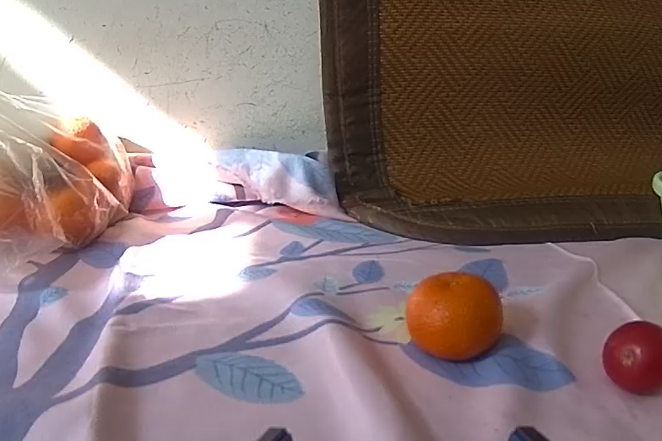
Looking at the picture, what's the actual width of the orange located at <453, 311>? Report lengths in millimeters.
38 mm
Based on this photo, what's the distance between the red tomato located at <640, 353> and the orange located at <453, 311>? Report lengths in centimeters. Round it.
7 cm
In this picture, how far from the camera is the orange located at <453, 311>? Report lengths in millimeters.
236 mm
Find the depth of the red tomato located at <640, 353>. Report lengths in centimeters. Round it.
23 cm
